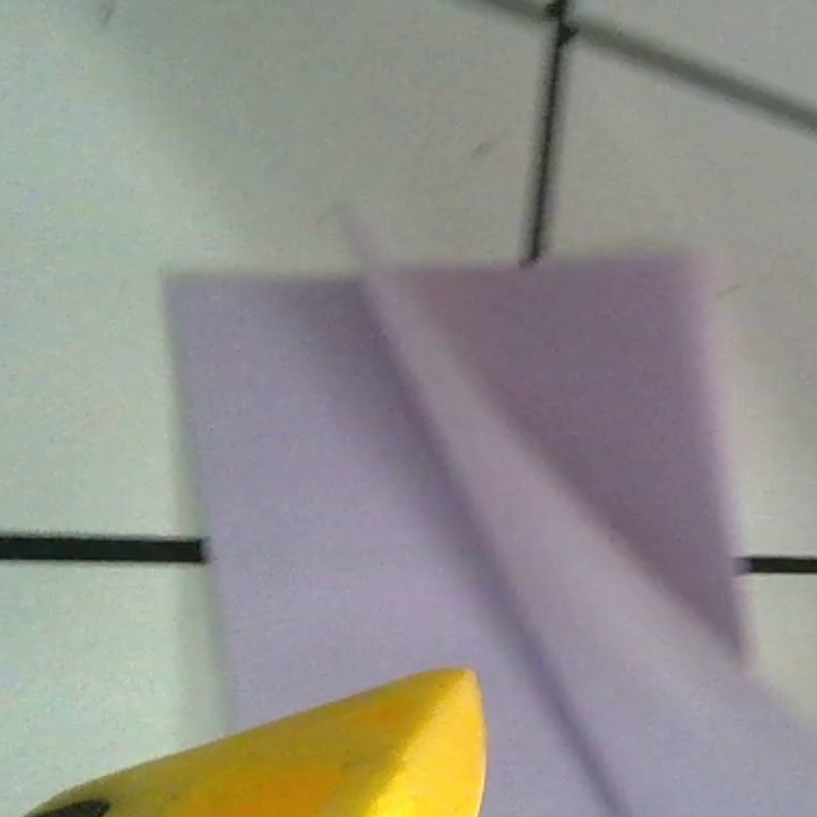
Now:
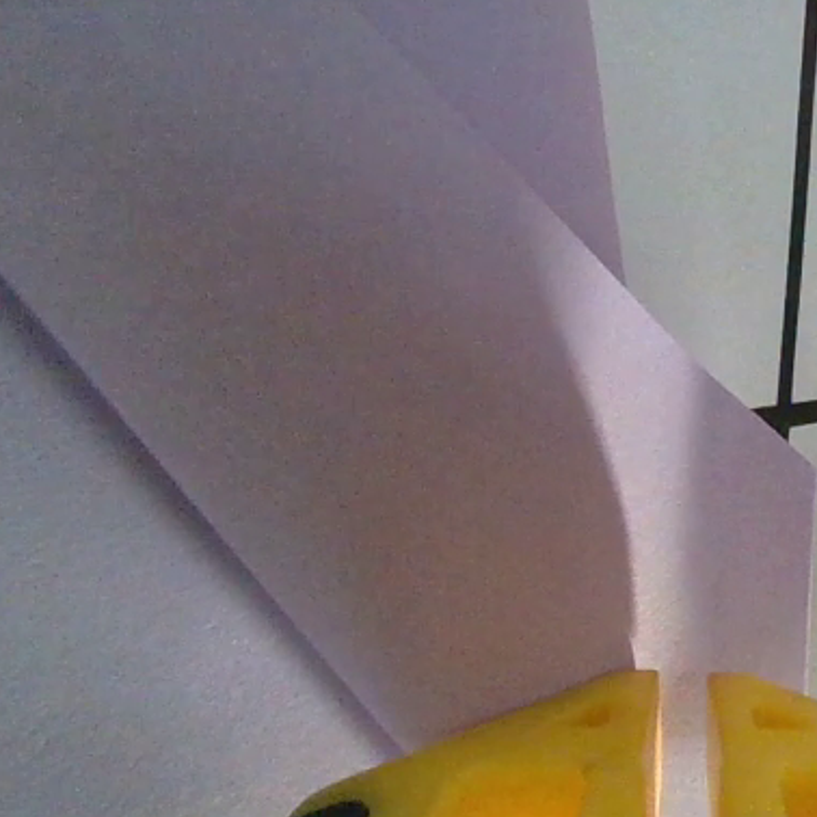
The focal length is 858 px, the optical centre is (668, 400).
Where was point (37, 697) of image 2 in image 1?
[488, 637]
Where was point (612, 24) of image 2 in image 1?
[777, 332]
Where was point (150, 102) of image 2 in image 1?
[569, 382]
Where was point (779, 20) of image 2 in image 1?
out of view
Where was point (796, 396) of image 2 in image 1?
out of view
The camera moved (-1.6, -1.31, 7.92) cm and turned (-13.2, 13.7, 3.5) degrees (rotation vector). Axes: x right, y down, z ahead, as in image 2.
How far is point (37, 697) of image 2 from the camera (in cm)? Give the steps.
Same point in image 1: (488, 637)
Lens distortion: too large to triangulate
Depth ≈ 6.8 cm
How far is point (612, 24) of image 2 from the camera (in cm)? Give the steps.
Same point in image 1: (777, 332)
Lens distortion: small
With the camera's turn undone = (777, 332) rotated by (13.2, -13.7, -3.5) degrees = (559, 125)
Shift in y = 125 - 24 = 101 px
Pixels from centre = 125 - 400 = -275 px
Depth = (focal length · move down - pixels from centre · move ahead) / shift = (858 · (-1.31) - (-275) · 7.92) / 101 = (-1123.98 - (-2178)) / 101 = 1054.02 / 101 = 10.4 cm
